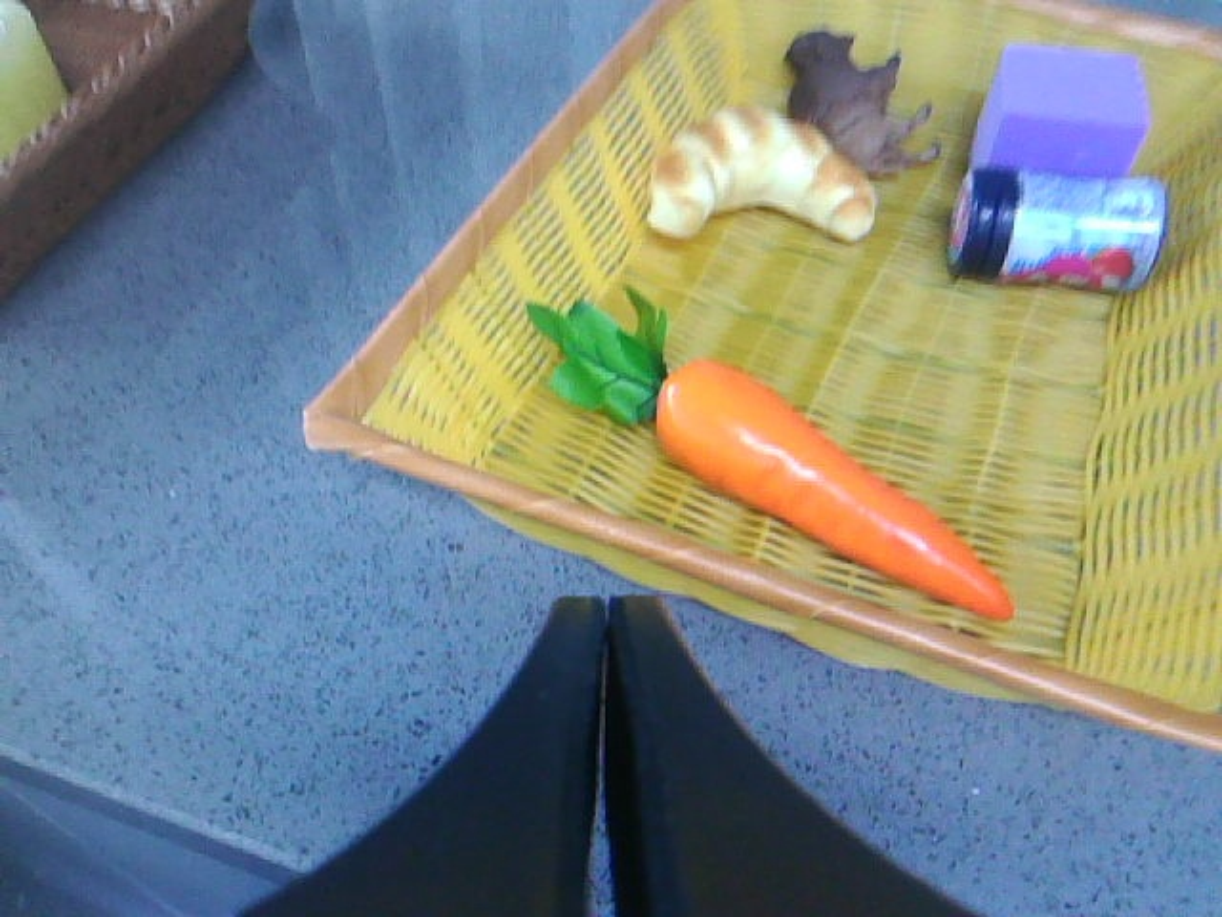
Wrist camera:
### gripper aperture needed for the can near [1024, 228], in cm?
4.5 cm

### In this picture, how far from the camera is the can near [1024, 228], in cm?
40.4 cm

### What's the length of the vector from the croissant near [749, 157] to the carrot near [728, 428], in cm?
15.7 cm

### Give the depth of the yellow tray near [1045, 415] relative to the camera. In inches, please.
15.1 in

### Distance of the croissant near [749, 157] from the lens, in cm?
42.7 cm

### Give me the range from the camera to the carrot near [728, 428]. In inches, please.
13.1 in

